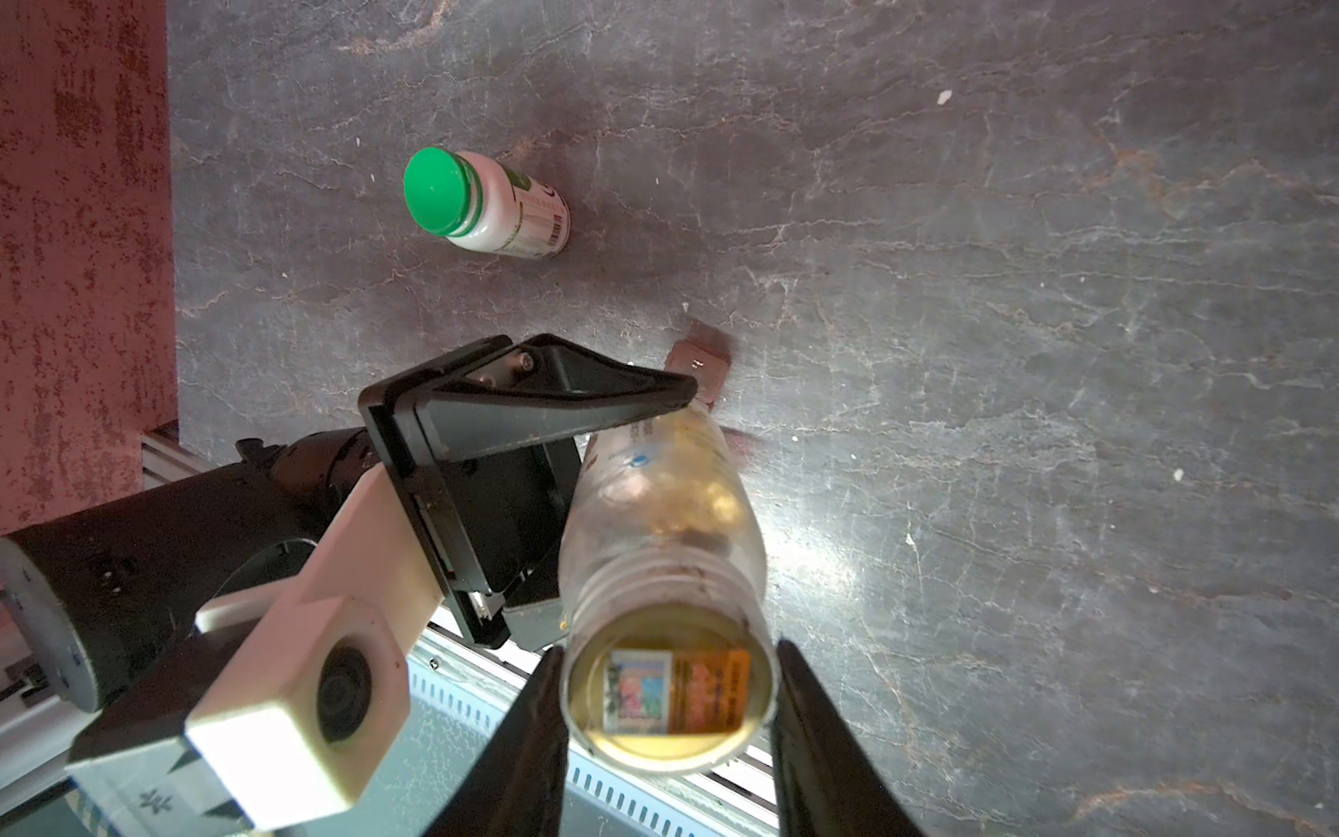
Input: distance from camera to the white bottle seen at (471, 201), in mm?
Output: I'd say 251 millimeters.
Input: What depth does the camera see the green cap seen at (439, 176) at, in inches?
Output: 9.6 inches from the camera.
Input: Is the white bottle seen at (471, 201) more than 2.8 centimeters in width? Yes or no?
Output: yes
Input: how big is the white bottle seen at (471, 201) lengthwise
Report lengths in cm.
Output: I'd put the white bottle seen at (471, 201) at 10.5 centimeters.
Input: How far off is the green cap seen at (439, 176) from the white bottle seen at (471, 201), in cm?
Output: ~1.9 centimeters
